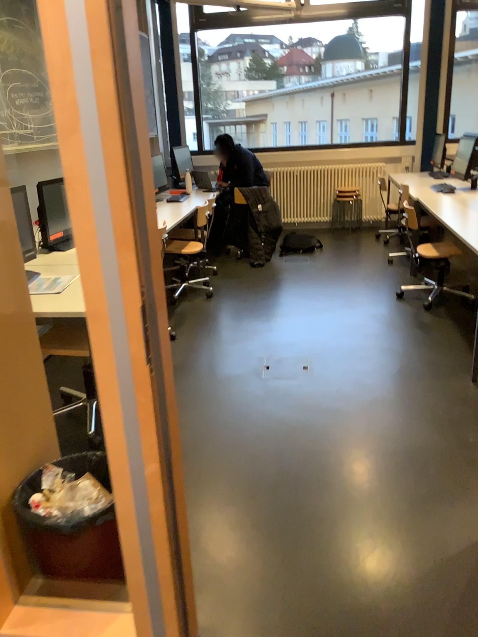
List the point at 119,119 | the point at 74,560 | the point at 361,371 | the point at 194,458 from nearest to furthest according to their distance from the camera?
1. the point at 119,119
2. the point at 74,560
3. the point at 194,458
4. the point at 361,371

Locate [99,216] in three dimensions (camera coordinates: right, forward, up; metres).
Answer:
(-0.27, 1.04, 0.19)

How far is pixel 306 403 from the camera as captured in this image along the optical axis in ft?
9.36

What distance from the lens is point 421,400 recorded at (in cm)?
281

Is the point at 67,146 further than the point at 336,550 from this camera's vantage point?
No

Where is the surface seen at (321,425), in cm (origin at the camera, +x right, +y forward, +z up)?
(41, 263, -57)

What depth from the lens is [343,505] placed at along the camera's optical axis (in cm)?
209

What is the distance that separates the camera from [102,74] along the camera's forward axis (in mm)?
957

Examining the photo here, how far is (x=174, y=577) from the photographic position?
1.45 m

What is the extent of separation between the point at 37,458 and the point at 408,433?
5.46 ft

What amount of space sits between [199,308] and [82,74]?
341 cm

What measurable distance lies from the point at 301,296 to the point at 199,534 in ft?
9.23

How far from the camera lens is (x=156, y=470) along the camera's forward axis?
1.29 metres

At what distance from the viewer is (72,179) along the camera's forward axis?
3.52ft

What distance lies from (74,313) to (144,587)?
1359 millimetres

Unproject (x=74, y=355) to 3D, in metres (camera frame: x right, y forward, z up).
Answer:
(-0.71, 2.32, -0.19)

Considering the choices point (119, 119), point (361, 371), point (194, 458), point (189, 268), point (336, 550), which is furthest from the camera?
point (189, 268)

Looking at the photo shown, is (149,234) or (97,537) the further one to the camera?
(97,537)

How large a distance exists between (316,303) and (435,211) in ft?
3.80

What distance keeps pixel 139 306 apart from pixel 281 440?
1.57 metres

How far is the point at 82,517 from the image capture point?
1.64 m

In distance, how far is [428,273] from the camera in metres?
4.28

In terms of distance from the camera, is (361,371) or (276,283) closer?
(361,371)
